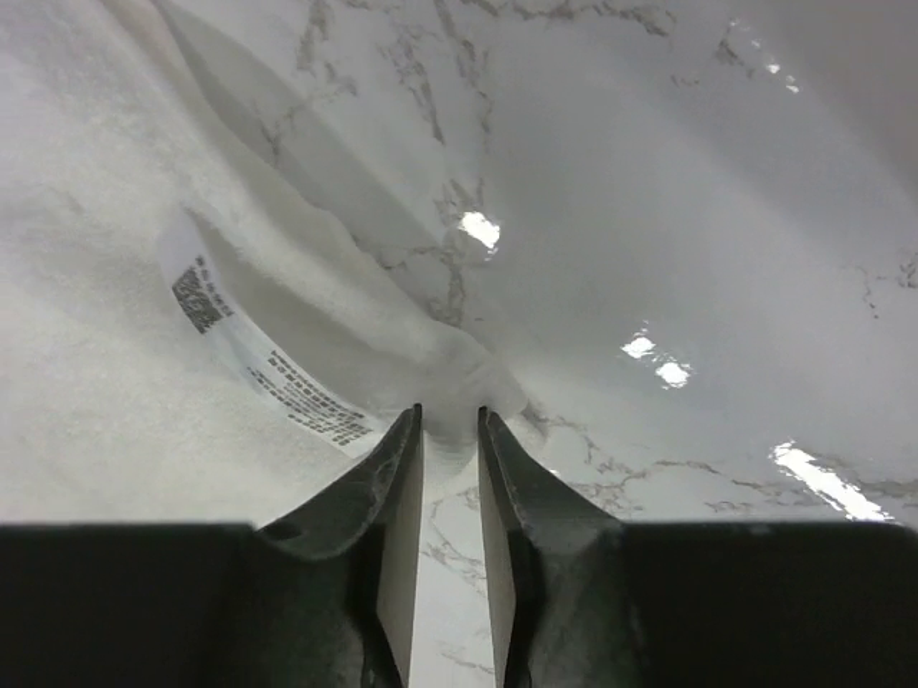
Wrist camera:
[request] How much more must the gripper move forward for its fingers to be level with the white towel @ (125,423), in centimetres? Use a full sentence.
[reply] Ignoring sideways offset, the white towel @ (125,423) is ahead of the fingertips along the tool axis by 3.5 centimetres.
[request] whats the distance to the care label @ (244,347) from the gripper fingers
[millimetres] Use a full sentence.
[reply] The care label @ (244,347) is located 61 millimetres from the end effector's fingertips.
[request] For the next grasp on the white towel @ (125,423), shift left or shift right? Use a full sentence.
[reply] From the hand's current position, the white towel @ (125,423) is to the left.
